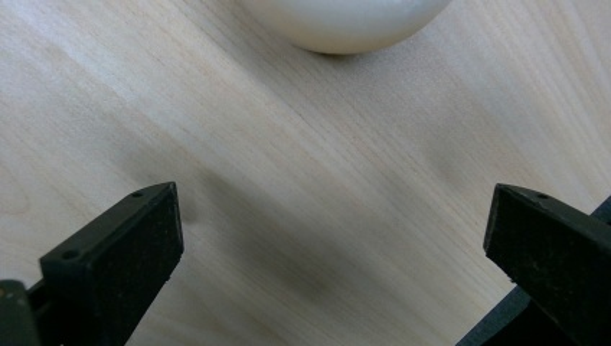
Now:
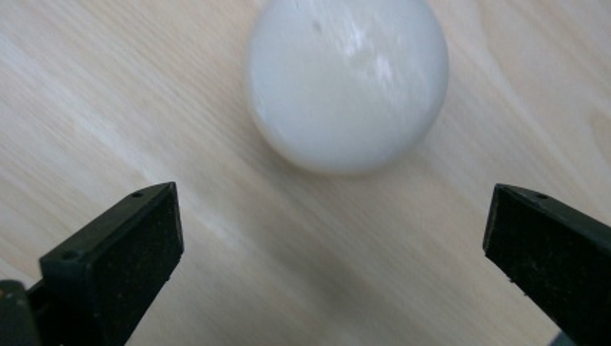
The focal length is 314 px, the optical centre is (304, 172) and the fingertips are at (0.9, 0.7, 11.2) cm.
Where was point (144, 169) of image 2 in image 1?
[64, 41]
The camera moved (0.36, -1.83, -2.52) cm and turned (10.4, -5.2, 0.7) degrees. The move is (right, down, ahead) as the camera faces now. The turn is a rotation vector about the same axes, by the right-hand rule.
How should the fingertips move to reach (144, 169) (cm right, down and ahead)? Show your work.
Match in image 1: (64, 41)
Lens distortion: small
Without the rotation = (64, 41) rotated by (-10.4, 5.2, -0.7) degrees = (116, 112)
Parallax in y = 112 − 169 = -57 px
Pixels from centre = 112 − 172 = -60 px
Depth = (focal length × move down − pixels from centre × move ahead) / parallax = (314 × (-1.83) − (-60) × (-2.52)) / (-57) = (-574.62 − 151.2) / (-57) = -725.82 / (-57) = 12.7 cm
Right of the camera = (x − centre x) × depth / focal length = (144 − 304) × 12.7 / 314 = -6.5 cm
Down from the camera = (y − centre y) × depth / focal length = (169 − 172) × 12.7 / 314 = -0.1 cm
Offset = (right, down, depth) − fingertips = (-6.5, -0.1, 12.7) − (0.9, 0.7, 11.2) = (-7.4, -0.8, 1.5) cm
Would closing now pinch that exact spot? no
